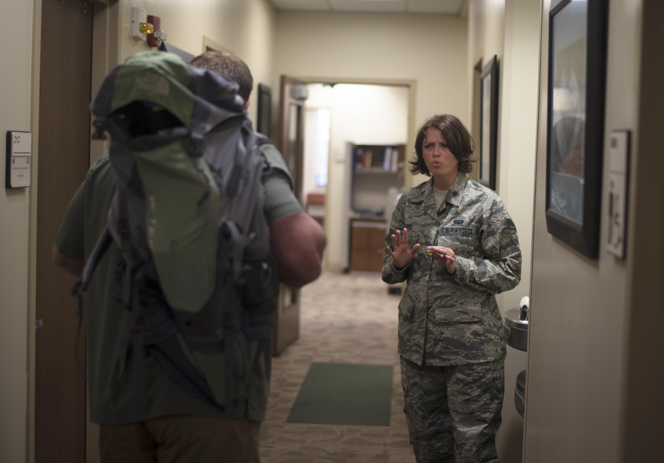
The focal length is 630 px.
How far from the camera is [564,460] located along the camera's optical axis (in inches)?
55.1

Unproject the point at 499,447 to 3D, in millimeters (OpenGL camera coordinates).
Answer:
(783, -1014, -2959)

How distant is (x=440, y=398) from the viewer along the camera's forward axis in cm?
240

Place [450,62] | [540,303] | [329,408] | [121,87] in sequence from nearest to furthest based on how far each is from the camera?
[121,87], [540,303], [329,408], [450,62]

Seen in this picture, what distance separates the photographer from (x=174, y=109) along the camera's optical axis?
1.13 metres

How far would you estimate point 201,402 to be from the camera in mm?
1221

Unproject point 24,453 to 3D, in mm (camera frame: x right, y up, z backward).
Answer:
(-992, -715, -2037)

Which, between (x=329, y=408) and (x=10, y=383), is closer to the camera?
(x=10, y=383)

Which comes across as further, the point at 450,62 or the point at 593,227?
the point at 450,62

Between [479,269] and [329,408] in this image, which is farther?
[329,408]

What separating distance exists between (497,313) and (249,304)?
1.42 meters

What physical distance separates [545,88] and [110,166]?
1134 millimetres

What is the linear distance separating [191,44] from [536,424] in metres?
2.67

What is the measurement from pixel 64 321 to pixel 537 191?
1.84 meters

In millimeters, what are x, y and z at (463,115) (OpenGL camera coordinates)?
(1162, 1023, -5578)

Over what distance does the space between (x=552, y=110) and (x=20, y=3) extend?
156 cm

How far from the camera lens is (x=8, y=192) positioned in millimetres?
1898

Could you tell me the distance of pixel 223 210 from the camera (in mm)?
1183

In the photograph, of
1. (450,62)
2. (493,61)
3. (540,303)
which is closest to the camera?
(540,303)

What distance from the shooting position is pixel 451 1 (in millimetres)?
5348

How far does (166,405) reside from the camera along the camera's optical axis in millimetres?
1216

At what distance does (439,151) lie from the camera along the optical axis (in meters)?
2.39

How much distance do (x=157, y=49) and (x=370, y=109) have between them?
6.29m
